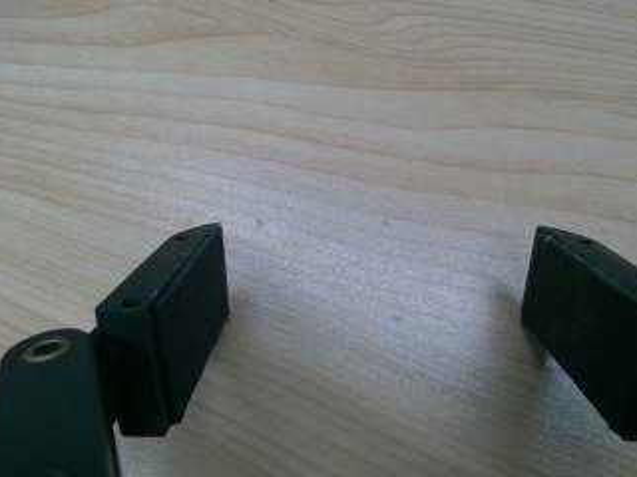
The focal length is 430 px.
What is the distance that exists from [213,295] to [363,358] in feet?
0.12

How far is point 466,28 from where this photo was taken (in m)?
0.15

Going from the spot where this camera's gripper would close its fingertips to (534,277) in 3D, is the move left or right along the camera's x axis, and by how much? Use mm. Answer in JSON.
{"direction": "right", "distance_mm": 29}

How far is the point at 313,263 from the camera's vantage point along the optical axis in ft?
0.35

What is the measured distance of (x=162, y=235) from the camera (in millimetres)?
112

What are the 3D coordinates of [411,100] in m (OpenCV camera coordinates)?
(0.029, -0.043, 0.132)

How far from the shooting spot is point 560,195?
0.371 feet

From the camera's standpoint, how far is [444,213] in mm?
112

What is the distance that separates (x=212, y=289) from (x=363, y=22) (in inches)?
4.52

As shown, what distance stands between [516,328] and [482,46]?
9.7 cm

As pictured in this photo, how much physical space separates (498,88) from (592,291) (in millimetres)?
87

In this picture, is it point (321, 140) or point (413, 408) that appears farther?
point (321, 140)

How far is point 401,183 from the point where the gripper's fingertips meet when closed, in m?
0.02

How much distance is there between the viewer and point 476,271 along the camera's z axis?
0.340 feet

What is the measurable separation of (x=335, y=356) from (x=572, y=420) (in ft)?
0.17

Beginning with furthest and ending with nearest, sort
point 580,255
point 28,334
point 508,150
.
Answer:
point 508,150 → point 28,334 → point 580,255

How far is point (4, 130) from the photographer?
0.433 ft

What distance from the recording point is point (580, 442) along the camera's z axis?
0.09 metres

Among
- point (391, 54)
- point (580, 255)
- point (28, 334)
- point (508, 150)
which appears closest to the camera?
point (580, 255)

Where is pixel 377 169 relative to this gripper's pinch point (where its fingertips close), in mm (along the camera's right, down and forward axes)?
(2, -25, 8)

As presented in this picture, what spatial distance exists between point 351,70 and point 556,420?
4.42 inches

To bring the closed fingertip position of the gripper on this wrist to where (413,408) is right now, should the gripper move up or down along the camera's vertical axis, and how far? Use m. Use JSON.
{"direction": "down", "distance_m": 0.029}

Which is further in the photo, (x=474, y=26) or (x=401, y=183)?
(x=474, y=26)

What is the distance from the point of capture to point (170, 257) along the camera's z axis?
0.239ft

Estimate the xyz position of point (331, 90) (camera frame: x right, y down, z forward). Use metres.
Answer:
(0.004, -0.046, 0.135)

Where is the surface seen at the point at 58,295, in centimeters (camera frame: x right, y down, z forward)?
(-6.2, 1.4, 10.6)

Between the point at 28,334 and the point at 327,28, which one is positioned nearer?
the point at 28,334
